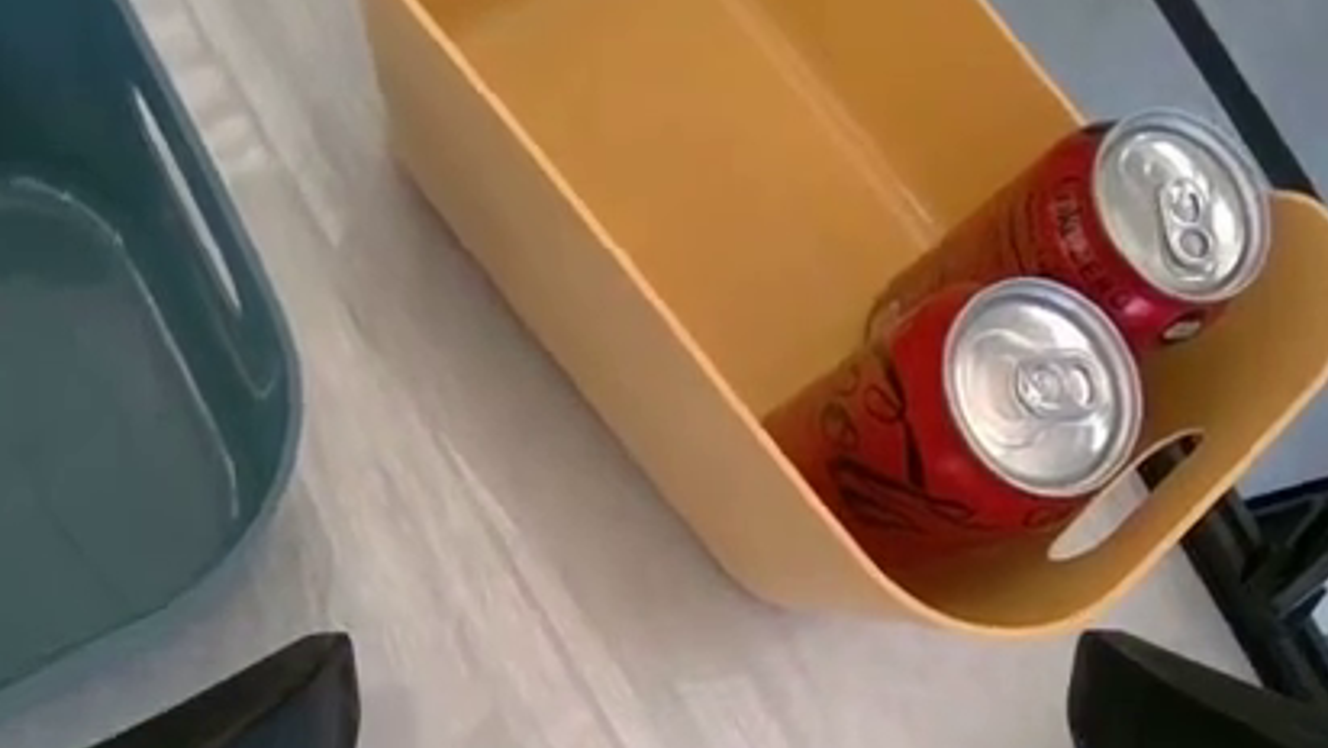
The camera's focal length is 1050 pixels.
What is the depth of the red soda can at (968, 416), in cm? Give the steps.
Physical size ~ 6.3 cm
Endpoints: (900, 324), (1052, 528)
Size in pixels = sqrt((1052 - 900)**2 + (528 - 324)**2) = 254 px
Distance from the camera = focal length * physical size / size in pixels = 1050 * 6.3 / 254 = 26.0 cm
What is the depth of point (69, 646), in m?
0.30
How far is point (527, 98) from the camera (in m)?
0.37
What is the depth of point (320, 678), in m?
0.09
